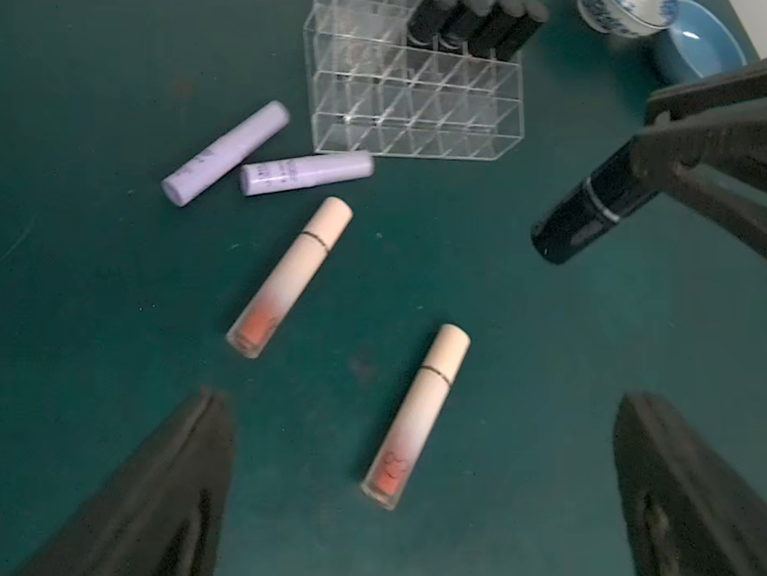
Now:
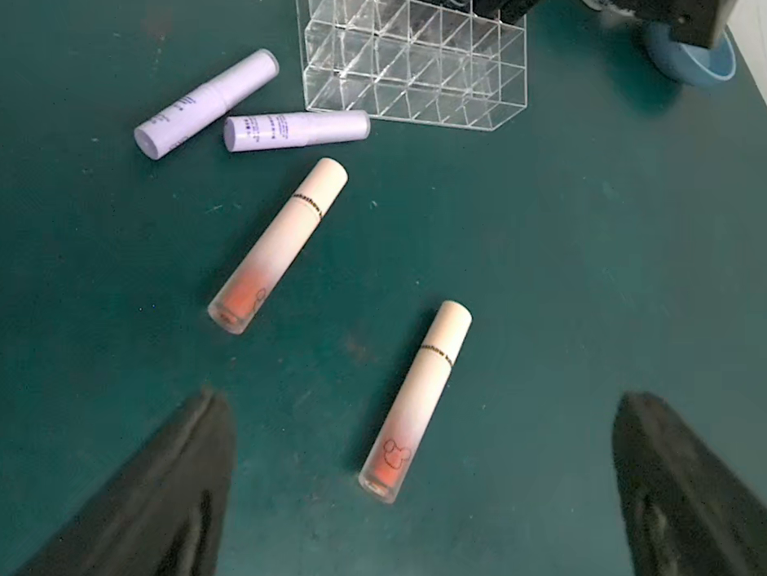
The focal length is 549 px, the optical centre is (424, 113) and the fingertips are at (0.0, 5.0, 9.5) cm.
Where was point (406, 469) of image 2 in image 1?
[405, 479]
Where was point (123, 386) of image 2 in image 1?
[155, 405]
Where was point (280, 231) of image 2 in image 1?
[290, 265]
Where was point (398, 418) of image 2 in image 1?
[399, 433]
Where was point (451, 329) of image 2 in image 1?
[449, 350]
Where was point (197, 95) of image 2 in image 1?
[216, 148]
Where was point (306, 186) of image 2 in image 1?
[312, 224]
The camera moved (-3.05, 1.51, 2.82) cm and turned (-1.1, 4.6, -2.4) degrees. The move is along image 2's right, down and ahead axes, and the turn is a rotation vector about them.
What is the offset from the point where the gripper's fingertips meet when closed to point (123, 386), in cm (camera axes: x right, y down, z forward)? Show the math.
Same point in image 1: (155, 405)
Lens distortion: small
With the camera's turn undone = (155, 405) rotated by (1.1, -4.6, 2.4) degrees = (89, 392)
Parallax in x = 89 - 123 = -34 px
Pixels from centre = 89 - 424 = -335 px
Depth = (focal length * move right - pixels from centre * move ahead) / parallax = (549 * (-3.05) - (-335) * 2.82) / (-34) = (-1674.45 - (-944.7)) / (-34) = -729.75 / (-34) = 21.5 cm
Right of the camera: about -11.8 cm
Down from the camera: about 10.0 cm
From the fingertips = (right, down, depth) - fingertips = (-11.8, 10.0, 21.5) - (0.0, 5.0, 9.5) = (-11.8, 5.0, 12.0) cm
Between the fingers? no
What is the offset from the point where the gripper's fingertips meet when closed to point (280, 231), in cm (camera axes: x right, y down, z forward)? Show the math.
Same point in image 1: (290, 265)
Lens distortion: small
With the camera's turn undone = (290, 265) rotated by (1.1, -4.6, 2.4) degrees = (237, 250)
Parallax in x = 237 - 280 = -43 px
Pixels from centre = 237 - 424 = -187 px
Depth = (focal length * move right - pixels from centre * move ahead) / parallax = (549 * (-3.05) - (-187) * 2.82) / (-43) = (-1674.45 - (-527.34)) / (-43) = -1147.11 / (-43) = 26.7 cm
Right of the camera: about -7.0 cm
Down from the camera: about 5.3 cm
From the fingertips = (right, down, depth) - fingertips = (-7.0, 5.3, 26.7) - (0.0, 5.0, 9.5) = (-7.0, 0.3, 17.2) cm
Between the fingers? no
